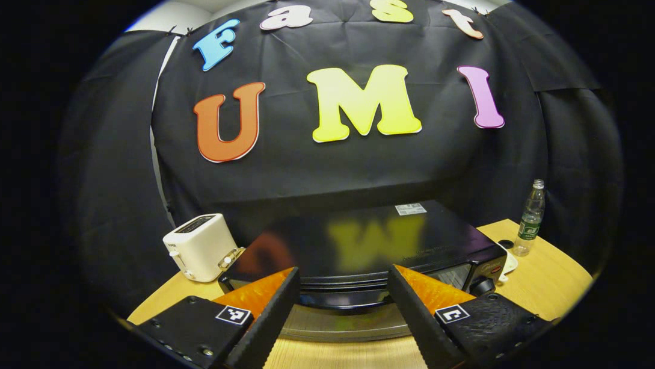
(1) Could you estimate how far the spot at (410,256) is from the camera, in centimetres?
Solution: 17.3 cm.
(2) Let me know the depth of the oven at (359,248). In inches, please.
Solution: 8.3 in.
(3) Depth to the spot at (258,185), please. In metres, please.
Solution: 0.599 m.
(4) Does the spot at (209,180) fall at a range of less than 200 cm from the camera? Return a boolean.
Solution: True
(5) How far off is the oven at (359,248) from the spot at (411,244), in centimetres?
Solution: 6.1 cm.
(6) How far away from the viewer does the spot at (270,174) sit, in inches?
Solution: 23.4 in.
